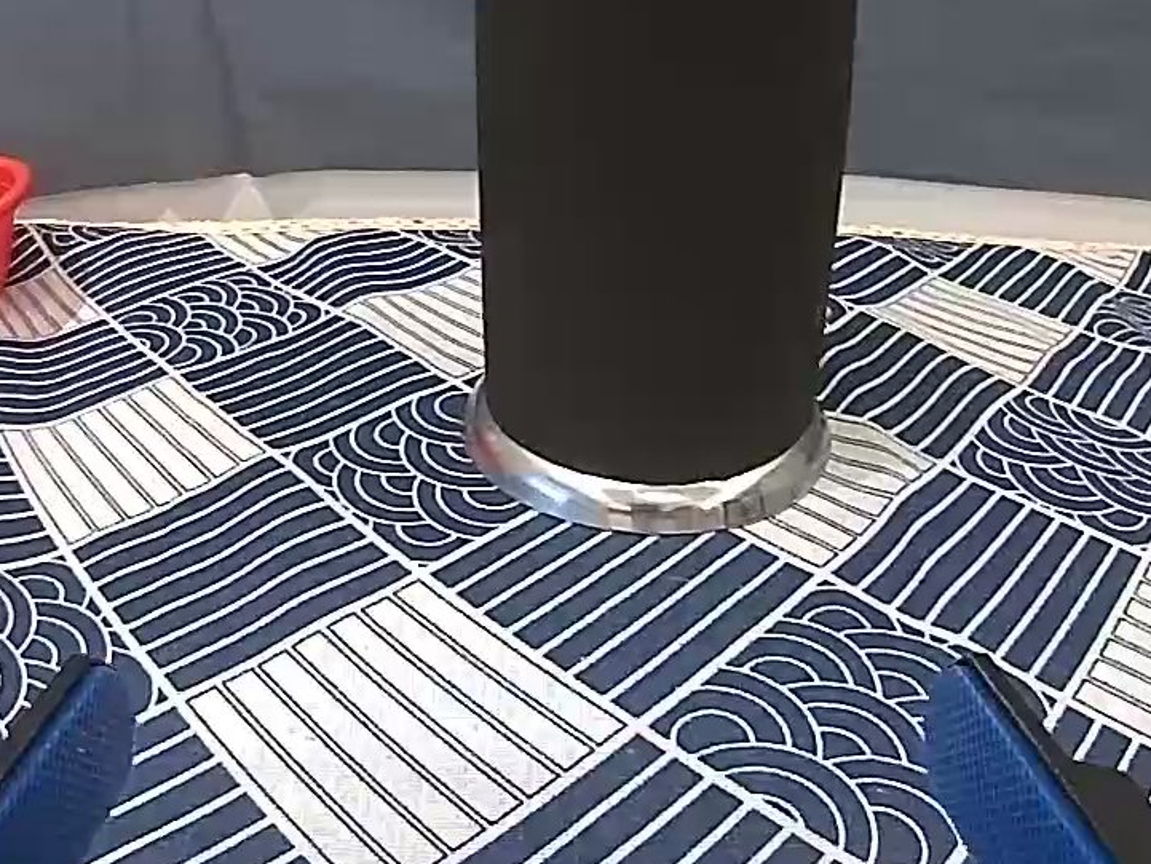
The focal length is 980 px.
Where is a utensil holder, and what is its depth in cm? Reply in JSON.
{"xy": [664, 80], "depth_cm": 22.0}
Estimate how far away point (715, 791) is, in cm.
19.3
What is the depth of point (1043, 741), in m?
0.092
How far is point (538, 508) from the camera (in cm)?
28.2
